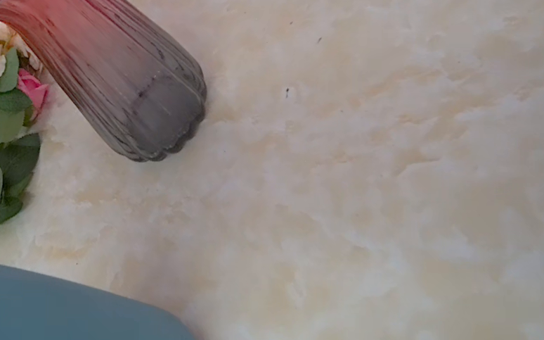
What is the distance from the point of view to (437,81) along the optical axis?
14.10 inches

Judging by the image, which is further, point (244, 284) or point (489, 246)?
point (244, 284)

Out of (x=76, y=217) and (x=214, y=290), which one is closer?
(x=214, y=290)

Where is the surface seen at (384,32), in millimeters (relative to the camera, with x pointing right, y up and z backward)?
(77, 97, -386)

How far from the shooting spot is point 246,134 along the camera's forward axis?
0.39 meters

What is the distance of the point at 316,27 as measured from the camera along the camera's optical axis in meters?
0.41

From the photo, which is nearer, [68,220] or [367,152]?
[367,152]

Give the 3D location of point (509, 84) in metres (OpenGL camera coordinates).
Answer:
(0.137, 0.051, -0.343)

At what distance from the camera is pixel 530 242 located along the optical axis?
0.31 m

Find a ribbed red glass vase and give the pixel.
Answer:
[65, 18]

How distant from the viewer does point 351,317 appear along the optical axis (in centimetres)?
31.7

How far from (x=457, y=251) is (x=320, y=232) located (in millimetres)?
76

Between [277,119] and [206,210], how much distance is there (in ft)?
0.28

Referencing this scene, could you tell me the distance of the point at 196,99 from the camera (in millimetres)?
387

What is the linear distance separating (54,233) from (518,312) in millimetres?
344

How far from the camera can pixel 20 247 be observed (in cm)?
42.4

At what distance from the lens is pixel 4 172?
1.456 ft

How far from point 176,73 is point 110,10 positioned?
7.6cm
